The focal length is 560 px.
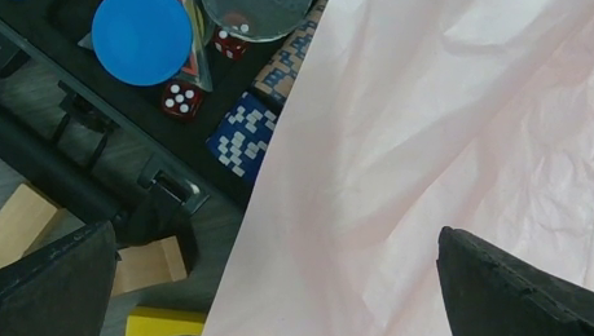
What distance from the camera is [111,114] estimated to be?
277mm

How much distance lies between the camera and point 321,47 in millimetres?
198

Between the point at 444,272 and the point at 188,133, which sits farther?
the point at 188,133

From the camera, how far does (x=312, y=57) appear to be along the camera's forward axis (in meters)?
0.20

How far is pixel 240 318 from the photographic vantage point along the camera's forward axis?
8.89 inches

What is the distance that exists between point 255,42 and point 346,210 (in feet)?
0.32

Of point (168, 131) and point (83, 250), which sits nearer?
point (83, 250)

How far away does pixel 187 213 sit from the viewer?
0.950 feet

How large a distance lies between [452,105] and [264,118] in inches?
3.46

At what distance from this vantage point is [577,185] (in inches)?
13.97

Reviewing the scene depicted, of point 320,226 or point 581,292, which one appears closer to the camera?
point 581,292

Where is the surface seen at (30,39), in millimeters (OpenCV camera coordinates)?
(-133, -64, 275)

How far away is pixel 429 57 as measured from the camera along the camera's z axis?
0.727ft

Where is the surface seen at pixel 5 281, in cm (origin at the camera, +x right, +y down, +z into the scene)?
(-5.3, 2.1, 10.0)

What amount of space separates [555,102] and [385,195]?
0.15 meters

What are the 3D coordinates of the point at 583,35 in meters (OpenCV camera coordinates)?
(0.175, -0.081, 0.344)

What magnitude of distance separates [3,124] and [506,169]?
289mm

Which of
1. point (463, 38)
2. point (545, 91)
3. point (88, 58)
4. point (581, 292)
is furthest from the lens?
point (545, 91)

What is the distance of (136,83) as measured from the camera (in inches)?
10.91

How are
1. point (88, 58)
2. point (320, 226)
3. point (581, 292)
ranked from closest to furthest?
point (581, 292) → point (320, 226) → point (88, 58)

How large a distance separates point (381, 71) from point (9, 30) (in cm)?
18.6

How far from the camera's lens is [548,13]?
226 millimetres

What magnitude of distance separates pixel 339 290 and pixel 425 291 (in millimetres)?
77
